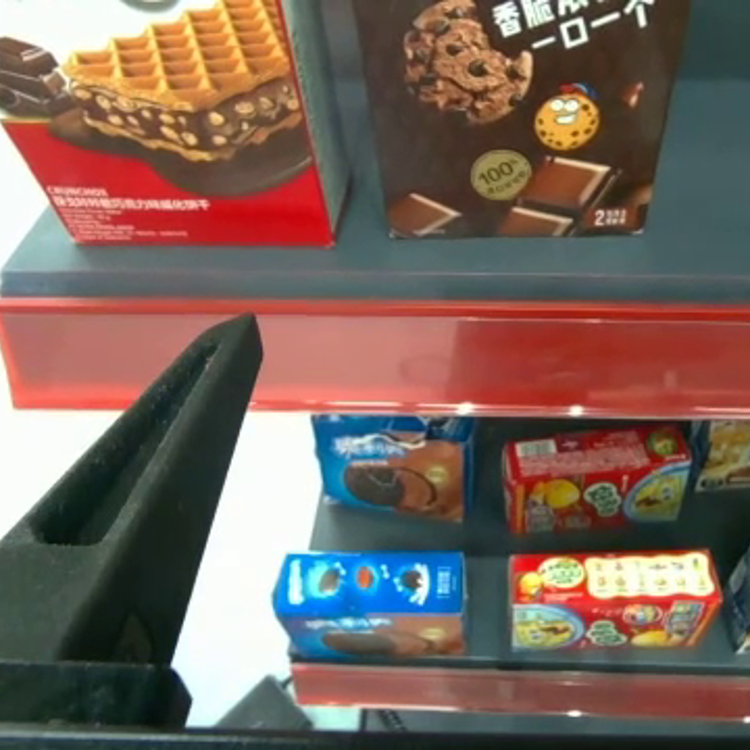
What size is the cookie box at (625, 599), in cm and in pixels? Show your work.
True size ≈ 14.7 cm
Edges: (511, 601), (719, 598)
Size in the image = √((719 − 511)² + (601 − 598)²) = 208 px
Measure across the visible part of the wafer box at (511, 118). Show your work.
True size ≈ 8.8 cm
Edges: (373, 118), (665, 118)
Size in the image = 665 − 373 = 292 px
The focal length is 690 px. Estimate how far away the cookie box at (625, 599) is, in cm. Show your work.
Distance from the camera = focal length × true size ÷ size in the image = 690 × 14.7 ÷ 208 = 48.8 cm
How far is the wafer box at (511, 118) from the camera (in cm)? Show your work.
Distance from the camera = focal length × true size ÷ size in the image = 690 × 8.8 ÷ 292 = 20.8 cm
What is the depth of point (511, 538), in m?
0.592
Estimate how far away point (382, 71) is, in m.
0.194
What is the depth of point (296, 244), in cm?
23.8
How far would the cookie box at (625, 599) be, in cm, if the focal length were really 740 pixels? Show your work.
Distance from the camera = focal length × true size ÷ size in the image = 740 × 14.7 ÷ 208 = 52.3 cm
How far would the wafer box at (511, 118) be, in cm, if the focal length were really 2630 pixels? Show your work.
Distance from the camera = focal length × true size ÷ size in the image = 2630 × 8.8 ÷ 292 = 79.3 cm
